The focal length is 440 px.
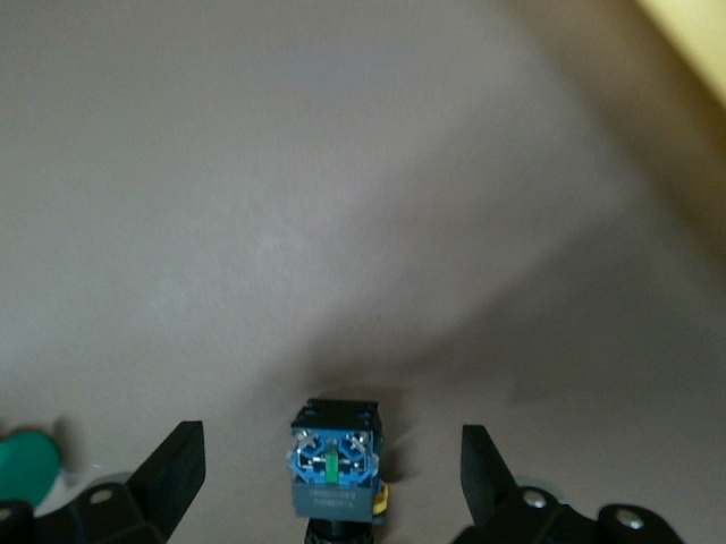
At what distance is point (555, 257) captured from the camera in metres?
0.179

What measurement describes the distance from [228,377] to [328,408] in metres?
0.052

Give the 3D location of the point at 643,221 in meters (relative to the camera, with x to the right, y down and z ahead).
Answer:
(0.110, -0.021, 0.172)

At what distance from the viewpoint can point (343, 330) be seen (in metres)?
0.195

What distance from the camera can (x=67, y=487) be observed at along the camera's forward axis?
22.3 centimetres

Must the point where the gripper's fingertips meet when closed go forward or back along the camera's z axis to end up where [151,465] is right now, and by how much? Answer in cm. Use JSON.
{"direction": "back", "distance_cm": 4.4}

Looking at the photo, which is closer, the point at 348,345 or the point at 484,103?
the point at 484,103

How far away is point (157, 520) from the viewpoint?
11.5 cm

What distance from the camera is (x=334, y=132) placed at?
0.184m

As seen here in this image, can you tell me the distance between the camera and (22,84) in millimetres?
198

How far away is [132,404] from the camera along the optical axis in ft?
0.696

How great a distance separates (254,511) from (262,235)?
0.440 feet

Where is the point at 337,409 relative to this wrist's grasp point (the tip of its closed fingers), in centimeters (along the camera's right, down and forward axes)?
(-0.1, -0.2, 2.1)

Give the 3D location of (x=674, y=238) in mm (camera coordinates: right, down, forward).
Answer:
(122, -14, 172)

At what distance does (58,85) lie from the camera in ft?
0.645

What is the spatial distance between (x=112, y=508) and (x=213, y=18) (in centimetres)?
18.3

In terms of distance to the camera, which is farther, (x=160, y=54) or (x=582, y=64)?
(x=160, y=54)

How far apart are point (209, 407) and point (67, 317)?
0.082 metres

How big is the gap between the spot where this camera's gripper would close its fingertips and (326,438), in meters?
0.007

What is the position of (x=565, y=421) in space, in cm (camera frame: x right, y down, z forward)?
(8.6, 6.3, 18.7)

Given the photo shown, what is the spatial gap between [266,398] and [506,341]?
111mm

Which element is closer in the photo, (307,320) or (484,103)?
(484,103)

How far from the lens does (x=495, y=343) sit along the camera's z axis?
187 millimetres

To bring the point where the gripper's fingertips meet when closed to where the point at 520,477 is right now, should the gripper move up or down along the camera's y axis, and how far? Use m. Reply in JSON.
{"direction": "down", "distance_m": 0.031}

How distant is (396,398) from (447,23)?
158mm
